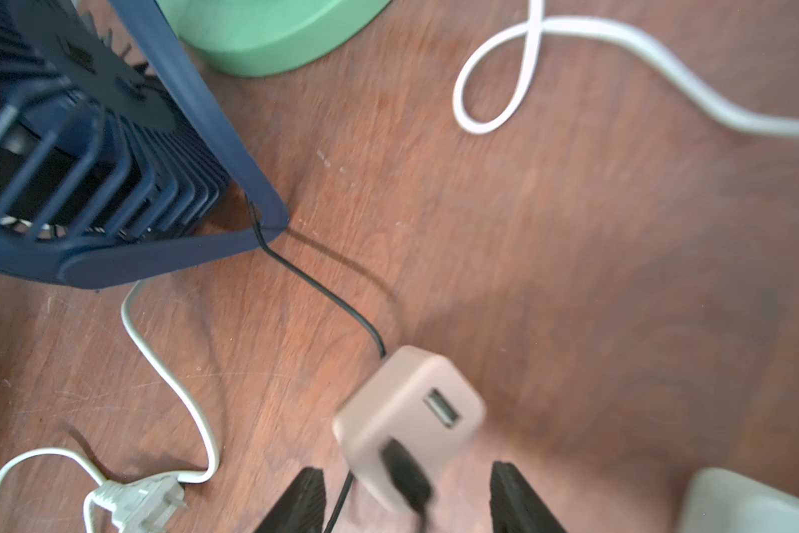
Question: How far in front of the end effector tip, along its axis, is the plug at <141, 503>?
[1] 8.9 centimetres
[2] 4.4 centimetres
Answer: [2] 4.4 centimetres

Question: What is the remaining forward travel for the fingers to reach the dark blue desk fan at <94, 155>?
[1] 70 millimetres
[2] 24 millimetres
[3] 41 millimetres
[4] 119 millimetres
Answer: [1] 70 millimetres

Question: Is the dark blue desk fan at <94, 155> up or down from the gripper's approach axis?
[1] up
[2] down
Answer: [1] up

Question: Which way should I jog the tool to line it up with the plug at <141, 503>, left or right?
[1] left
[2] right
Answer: [1] left

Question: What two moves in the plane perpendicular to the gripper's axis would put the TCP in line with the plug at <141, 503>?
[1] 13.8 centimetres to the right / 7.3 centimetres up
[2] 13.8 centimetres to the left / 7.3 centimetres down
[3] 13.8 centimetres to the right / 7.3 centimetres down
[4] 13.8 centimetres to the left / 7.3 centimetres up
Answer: [2] 13.8 centimetres to the left / 7.3 centimetres down

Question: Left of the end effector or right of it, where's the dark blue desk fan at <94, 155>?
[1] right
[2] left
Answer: [2] left

